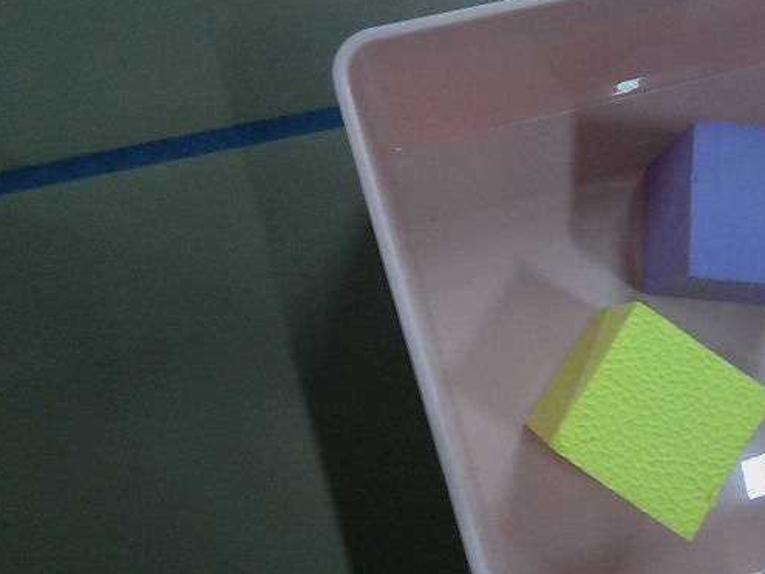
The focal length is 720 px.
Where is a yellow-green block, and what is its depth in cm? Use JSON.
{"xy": [645, 406], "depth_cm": 25.6}
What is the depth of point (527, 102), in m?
0.310
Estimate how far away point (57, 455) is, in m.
0.294
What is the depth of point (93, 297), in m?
0.303
